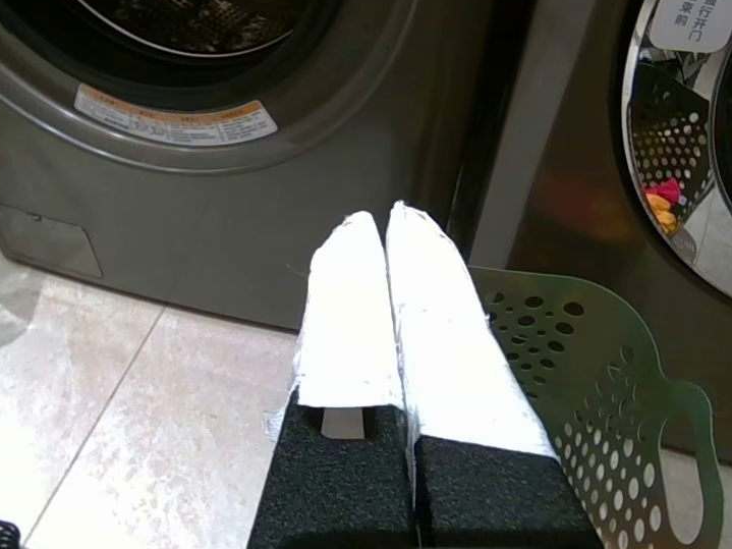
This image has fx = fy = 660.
Depth to the point at (221, 332), please. I need it in centimeters. -> Around 96.2 cm.
Depth to the point at (246, 230), please. I need it in centimeters. -> Around 80.5 cm.
Depth to the point at (139, 511), please. I need it in centimeters. -> Around 79.2 cm.
